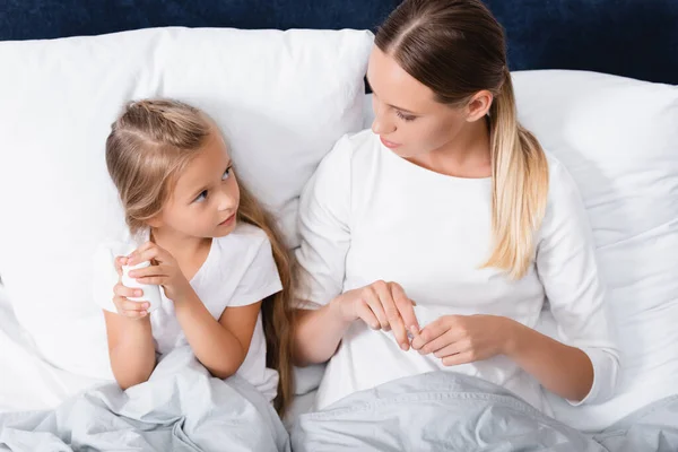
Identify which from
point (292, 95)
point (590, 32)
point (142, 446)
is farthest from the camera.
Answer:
point (590, 32)

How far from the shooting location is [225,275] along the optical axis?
4.48 ft

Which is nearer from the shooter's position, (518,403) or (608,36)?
(518,403)

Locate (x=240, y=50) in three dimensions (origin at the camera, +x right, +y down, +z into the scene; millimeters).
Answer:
(-160, -284, 1442)

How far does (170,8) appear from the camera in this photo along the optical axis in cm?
160

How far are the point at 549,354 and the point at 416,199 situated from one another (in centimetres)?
31

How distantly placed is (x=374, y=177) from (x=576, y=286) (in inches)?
14.0

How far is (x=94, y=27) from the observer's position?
159 centimetres

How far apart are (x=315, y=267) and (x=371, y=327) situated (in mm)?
193

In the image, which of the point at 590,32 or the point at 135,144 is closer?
the point at 135,144

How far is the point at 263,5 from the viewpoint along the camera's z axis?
161 centimetres

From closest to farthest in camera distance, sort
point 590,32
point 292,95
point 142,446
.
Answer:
point 142,446 < point 292,95 < point 590,32

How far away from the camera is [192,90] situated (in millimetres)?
1412

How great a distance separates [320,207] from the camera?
1416 mm

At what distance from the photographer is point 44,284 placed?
4.62 ft

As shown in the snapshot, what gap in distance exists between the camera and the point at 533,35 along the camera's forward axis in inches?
67.5

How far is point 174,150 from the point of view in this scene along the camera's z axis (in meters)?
1.26

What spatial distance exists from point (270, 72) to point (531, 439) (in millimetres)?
690

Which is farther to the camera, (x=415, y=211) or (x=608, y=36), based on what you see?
(x=608, y=36)

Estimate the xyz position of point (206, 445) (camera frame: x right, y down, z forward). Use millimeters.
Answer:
(-184, 304, 1236)

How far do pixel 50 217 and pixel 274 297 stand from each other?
1.22 ft

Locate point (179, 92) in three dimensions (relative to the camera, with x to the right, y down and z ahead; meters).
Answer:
(-0.25, -0.21, 1.41)

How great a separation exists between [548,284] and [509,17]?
571mm
